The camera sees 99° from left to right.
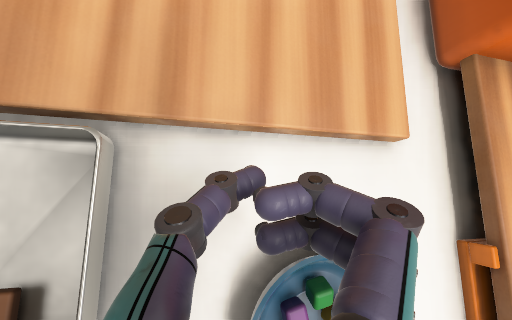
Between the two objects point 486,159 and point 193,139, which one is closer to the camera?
point 193,139

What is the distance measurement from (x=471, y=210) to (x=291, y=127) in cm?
20.9

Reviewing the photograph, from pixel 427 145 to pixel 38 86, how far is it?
1.019 ft

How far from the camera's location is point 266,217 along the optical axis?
0.06 m

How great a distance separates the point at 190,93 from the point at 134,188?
0.07 m

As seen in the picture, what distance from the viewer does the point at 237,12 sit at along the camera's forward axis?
0.17 m

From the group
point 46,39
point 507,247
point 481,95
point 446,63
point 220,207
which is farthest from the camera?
point 446,63

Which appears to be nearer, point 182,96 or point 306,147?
point 182,96

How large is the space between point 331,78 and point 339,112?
2.9cm

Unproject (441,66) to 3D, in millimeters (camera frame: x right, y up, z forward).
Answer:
(201, 101, 239)

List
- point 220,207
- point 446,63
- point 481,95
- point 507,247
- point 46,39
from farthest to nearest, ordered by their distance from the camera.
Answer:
point 446,63
point 481,95
point 507,247
point 46,39
point 220,207

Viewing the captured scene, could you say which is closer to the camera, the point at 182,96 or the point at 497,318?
the point at 182,96

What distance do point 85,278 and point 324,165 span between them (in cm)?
17.4

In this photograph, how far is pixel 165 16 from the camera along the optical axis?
154 mm

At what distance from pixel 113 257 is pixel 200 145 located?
9.1 centimetres

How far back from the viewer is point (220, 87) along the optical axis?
156 millimetres

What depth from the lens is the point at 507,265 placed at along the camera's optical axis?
6.98 inches

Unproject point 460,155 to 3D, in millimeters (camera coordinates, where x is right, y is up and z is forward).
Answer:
(210, 5, 227)

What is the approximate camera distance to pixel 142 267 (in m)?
0.05

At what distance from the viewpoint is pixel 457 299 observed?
0.656 feet

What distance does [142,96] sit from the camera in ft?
0.47

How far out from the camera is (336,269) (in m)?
0.16

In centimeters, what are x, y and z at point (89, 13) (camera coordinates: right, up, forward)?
(-10.7, 9.4, 14.2)
